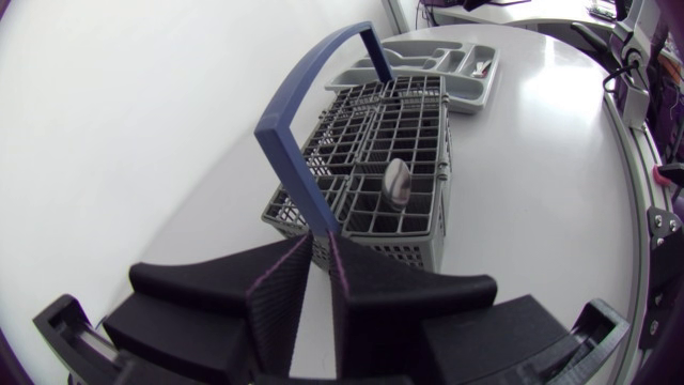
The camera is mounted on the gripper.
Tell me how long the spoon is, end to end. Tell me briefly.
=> Maybe 3.4cm.
